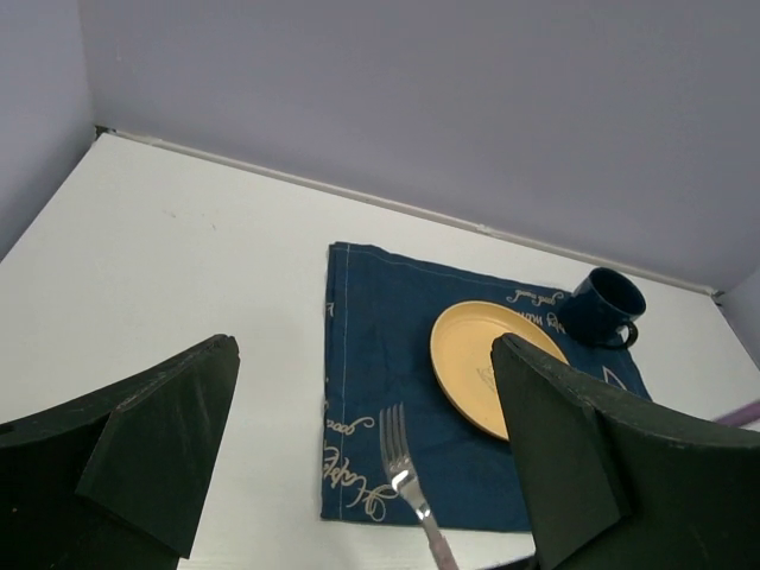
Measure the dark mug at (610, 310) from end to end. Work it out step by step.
Physical size: about 11.2 cm
Edge pixels: (581, 342), (634, 284)
Apparent size = sqrt((634 - 581)^2 + (342 - 284)^2) = 79 px
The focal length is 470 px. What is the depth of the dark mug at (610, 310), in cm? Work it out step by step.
Depth = focal length * physical size / apparent size = 470 * 11.2 / 79 = 66.6 cm
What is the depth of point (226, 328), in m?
0.496
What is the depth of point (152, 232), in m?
0.552
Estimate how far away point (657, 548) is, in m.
0.067
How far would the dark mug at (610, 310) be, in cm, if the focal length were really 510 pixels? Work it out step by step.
Depth = focal length * physical size / apparent size = 510 * 11.2 / 79 = 72.3 cm
